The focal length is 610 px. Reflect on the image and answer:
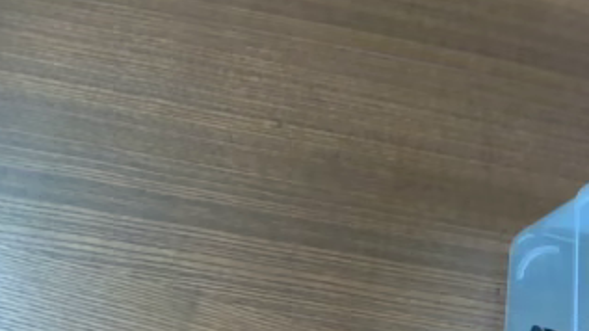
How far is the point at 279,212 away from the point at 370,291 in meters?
0.061

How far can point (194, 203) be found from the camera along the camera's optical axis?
313 mm

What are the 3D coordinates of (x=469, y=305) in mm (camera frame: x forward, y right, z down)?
(321, 88, 71)

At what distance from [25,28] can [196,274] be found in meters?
0.175

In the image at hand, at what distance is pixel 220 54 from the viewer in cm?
35.1

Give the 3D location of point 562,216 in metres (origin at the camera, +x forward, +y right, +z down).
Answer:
(0.319, 0.134, 0.025)

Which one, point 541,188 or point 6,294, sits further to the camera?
point 541,188

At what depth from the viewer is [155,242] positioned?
11.88 inches

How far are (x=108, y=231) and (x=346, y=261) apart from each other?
0.123 metres

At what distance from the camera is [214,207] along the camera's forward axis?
12.41 inches

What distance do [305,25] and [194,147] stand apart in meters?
0.108

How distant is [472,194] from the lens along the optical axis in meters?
0.346

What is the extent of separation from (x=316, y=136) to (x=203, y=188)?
0.233ft

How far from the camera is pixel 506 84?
38.0 centimetres

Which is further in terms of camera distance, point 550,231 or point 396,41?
point 396,41

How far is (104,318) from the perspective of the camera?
0.283 meters

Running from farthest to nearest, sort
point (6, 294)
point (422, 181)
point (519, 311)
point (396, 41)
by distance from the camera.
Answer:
point (396, 41) → point (422, 181) → point (519, 311) → point (6, 294)

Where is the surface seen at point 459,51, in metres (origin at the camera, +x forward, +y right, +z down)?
(0.384, 0.101, -0.071)

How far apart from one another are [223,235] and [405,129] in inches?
4.85

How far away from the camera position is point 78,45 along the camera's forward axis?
0.337m

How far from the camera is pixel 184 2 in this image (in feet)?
1.187

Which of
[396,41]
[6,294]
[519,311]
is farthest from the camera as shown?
[396,41]

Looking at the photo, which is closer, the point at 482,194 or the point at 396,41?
the point at 482,194
